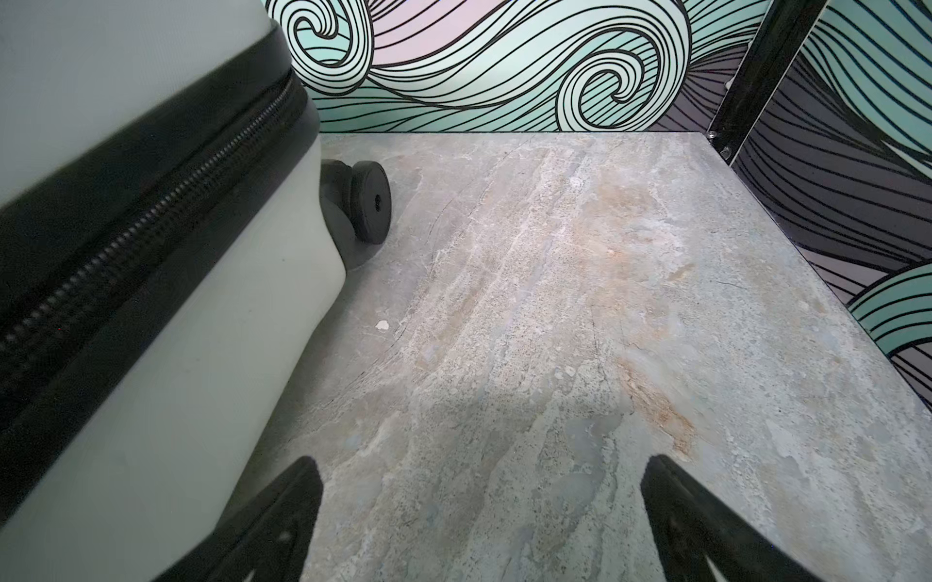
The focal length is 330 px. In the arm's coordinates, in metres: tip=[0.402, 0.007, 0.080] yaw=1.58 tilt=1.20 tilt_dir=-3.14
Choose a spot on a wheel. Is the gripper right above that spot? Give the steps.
Wheel: pixel (370, 192)
Going straight down, the gripper lands at: (473, 522)
Gap right in the image ~ -0.078 m
Gap up in the image ~ 0.187 m
Image right, in the arm's axes = (cos(yaw), sin(yaw)) = (cos(1.58), sin(1.58)) = (-0.009, 1.000)
Image up, in the arm's axes = (-sin(yaw), cos(yaw)) = (-1.000, -0.009)
Move = gap right * image right + gap up * image up = -0.078 * (-0.009, 1.000) + 0.187 * (-1.000, -0.009) = (-0.186, -0.080) m
New position = tip + move = (0.402, 0.007) + (-0.186, -0.080) = (0.216, -0.073) m
Length of the move = sqrt((-0.186)**2 + (-0.080)**2) = 0.202 m
Lined up (within 0.02 m)? 0.202 >= 0.02, so no
